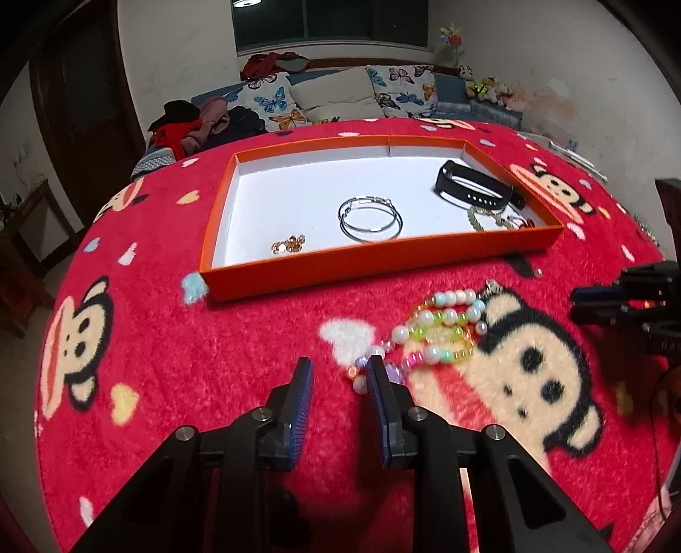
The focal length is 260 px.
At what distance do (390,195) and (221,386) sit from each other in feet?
0.695

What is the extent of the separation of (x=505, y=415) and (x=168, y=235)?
1.024ft

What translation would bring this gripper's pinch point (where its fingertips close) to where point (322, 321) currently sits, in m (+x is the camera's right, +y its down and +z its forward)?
(-0.011, -0.020, 0.024)

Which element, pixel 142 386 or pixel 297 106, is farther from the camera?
pixel 297 106

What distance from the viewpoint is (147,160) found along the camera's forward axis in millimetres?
826

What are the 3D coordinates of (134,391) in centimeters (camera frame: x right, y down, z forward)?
(-13.5, 6.3, 12.3)

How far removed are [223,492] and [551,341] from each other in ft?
0.649

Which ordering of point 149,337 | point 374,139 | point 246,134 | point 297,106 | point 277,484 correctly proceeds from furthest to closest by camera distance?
1. point 297,106
2. point 246,134
3. point 374,139
4. point 149,337
5. point 277,484

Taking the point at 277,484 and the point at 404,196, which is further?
the point at 404,196

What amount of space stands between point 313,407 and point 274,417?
2.02 inches

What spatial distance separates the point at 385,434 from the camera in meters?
0.071

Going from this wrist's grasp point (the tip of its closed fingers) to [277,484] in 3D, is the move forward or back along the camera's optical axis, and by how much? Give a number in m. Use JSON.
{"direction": "back", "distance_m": 0.032}

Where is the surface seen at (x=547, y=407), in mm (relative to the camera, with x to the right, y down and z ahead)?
(124, 67, 111)

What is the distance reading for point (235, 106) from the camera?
1171 millimetres

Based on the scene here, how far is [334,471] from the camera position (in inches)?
4.06

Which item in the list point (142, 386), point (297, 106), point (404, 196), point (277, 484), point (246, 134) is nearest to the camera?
point (277, 484)

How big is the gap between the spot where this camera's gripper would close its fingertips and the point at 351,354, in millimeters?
13

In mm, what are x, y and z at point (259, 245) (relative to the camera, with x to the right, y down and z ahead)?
(-63, -39, 193)

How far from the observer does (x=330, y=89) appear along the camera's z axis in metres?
1.314

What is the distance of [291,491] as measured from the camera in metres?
0.097

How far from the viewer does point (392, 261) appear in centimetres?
16.3

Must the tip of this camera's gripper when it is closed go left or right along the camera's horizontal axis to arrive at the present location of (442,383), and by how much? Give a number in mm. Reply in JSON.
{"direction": "right", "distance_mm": 54}

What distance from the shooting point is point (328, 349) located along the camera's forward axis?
0.143 metres

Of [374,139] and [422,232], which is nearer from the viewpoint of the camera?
[422,232]

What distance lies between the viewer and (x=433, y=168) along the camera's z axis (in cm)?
27.4

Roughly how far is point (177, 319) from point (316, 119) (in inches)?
64.82

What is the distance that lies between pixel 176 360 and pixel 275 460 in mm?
114
